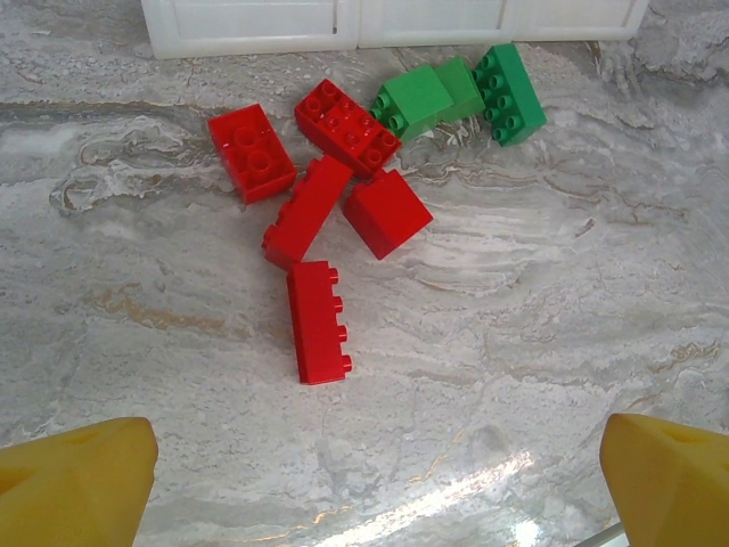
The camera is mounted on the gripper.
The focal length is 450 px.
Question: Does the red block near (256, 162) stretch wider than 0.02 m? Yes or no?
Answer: Yes

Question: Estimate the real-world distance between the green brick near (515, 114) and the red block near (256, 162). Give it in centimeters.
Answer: 17.9 cm

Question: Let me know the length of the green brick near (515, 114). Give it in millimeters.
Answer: 67 mm

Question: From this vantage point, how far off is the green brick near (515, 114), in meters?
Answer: 0.307 m

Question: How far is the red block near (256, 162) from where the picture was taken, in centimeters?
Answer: 25.2 cm

